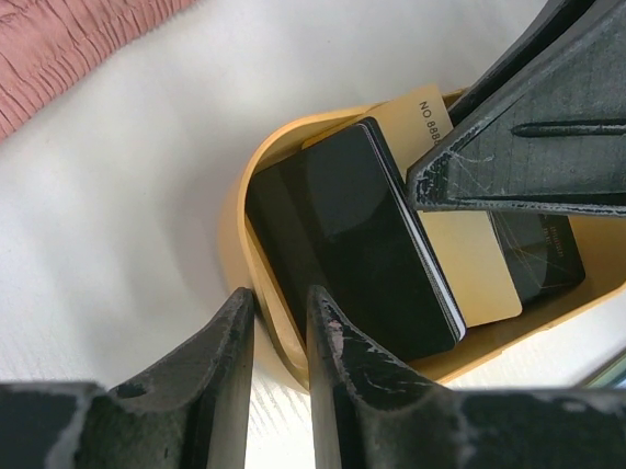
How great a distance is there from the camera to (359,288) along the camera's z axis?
0.173 metres

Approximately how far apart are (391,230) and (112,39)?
127 mm

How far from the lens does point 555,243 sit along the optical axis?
220mm

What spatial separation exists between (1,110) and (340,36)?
0.493 feet

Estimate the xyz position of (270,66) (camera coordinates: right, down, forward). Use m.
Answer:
(-0.019, -0.075, 0.210)

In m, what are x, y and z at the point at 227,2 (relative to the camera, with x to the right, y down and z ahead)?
(-0.038, -0.102, 0.207)

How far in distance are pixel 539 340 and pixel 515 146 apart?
0.452ft

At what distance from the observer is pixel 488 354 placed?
0.170 metres

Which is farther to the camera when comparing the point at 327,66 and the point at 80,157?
the point at 327,66

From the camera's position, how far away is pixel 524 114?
5.49 inches

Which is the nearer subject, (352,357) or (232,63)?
(352,357)

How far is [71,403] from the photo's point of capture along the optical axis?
1.25 inches

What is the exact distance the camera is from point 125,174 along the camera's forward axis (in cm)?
17.5

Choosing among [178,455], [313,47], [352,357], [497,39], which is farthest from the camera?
[497,39]

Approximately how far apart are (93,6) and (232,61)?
0.058 meters

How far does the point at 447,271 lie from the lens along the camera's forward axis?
0.168 m

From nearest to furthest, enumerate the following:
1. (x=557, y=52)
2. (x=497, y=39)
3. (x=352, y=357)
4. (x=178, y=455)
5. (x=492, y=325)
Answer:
(x=178, y=455)
(x=352, y=357)
(x=557, y=52)
(x=492, y=325)
(x=497, y=39)

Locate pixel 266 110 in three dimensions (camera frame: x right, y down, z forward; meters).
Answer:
(-0.020, -0.054, 0.205)

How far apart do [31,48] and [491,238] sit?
0.172 meters

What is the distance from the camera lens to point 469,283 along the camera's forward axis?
17.0 cm

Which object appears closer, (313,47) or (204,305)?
(204,305)

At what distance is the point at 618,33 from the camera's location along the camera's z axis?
0.130m

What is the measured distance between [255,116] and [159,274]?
78mm
